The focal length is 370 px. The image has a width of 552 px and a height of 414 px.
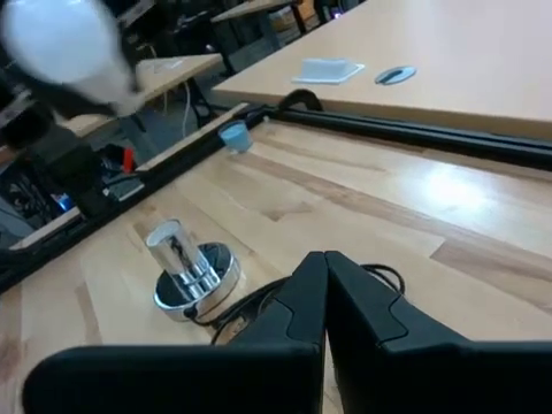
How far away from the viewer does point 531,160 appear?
358 millimetres

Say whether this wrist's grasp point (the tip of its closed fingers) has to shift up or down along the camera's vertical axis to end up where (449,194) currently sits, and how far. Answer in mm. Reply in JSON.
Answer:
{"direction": "up", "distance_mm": 30}

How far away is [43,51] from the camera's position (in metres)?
0.28

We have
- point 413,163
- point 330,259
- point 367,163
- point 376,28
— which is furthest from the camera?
point 376,28

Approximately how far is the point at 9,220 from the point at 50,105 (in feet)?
6.42

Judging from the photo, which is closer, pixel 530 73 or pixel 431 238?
pixel 431 238

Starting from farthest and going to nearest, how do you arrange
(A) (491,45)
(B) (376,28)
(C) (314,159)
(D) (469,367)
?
(B) (376,28)
(A) (491,45)
(C) (314,159)
(D) (469,367)

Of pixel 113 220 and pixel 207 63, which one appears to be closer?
pixel 113 220

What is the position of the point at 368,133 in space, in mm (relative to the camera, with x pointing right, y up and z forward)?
(136, 107, 540)

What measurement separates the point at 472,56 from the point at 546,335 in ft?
1.74

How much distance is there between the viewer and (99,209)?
665 millimetres

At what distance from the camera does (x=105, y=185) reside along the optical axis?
68.0 centimetres

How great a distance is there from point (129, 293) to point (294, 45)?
3.279 ft

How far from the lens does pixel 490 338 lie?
0.809 feet

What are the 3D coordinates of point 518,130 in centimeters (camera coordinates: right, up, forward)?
(28.8, 9.1, 42.4)

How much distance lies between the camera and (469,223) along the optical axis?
33.4 cm

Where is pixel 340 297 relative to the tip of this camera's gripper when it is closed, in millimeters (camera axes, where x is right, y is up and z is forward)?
(-3, -3, -25)

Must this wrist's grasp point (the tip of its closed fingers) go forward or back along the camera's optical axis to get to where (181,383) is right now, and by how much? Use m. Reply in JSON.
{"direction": "back", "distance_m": 0.074}

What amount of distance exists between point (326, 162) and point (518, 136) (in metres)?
0.24

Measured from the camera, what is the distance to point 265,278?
0.39m

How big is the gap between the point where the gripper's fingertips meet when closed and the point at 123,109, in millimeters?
261

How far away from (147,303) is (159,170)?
344mm

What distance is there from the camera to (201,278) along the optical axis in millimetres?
391

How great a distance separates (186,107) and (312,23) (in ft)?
7.06

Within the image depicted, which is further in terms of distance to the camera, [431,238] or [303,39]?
[303,39]

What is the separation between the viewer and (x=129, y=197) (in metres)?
0.68

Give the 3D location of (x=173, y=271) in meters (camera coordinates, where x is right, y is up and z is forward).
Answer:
(-0.104, -0.066, 0.390)
